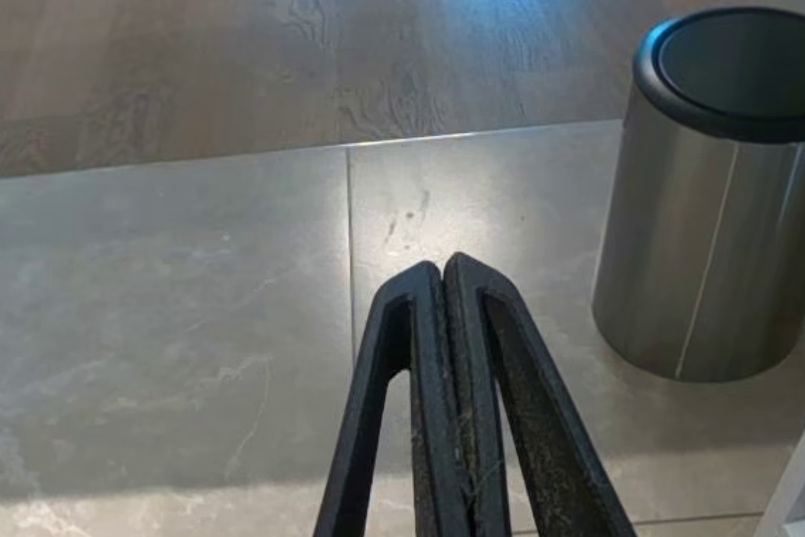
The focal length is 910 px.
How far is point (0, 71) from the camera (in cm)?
140.4
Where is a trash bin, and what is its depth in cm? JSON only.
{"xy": [754, 80], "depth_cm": 76.6}
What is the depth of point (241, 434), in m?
0.924
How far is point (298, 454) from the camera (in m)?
0.902
